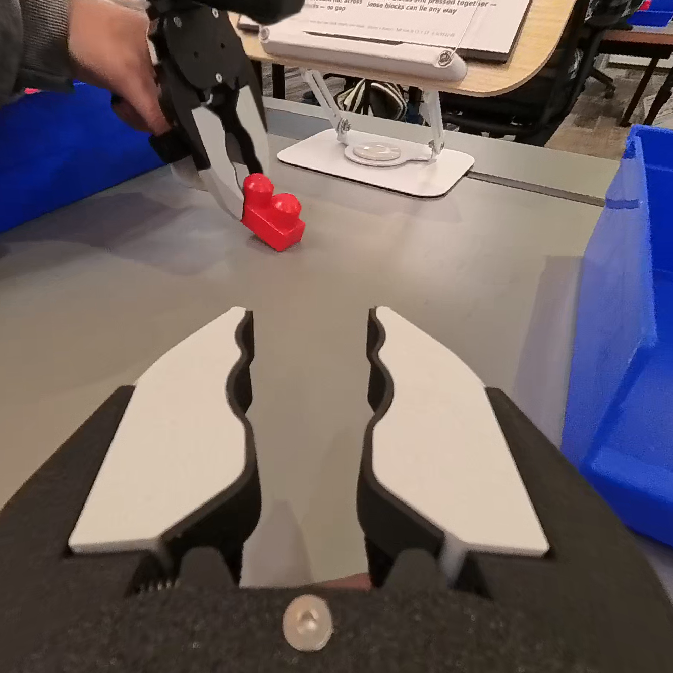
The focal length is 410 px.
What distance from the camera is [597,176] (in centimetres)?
53.2

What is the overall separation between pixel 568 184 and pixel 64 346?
55.6cm

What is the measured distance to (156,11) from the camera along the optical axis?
0.26 m

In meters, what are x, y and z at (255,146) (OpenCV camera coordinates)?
(-0.072, -0.163, 0.349)

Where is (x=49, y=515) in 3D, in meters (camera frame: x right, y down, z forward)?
(-0.046, 0.029, 0.062)

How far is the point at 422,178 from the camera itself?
0.49 metres

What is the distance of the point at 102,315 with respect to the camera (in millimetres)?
281

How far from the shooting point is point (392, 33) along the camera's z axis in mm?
380

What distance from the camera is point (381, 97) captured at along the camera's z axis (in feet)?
6.86

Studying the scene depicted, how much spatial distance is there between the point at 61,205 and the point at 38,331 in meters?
0.20

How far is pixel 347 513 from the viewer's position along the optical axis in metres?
0.19

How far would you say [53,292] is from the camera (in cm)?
29.6

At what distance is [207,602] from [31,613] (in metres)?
0.02

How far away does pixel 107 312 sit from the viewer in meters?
0.28

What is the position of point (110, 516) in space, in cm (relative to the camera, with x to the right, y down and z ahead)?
(-3.7, 2.9, 6.2)

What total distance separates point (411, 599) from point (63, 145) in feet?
1.54
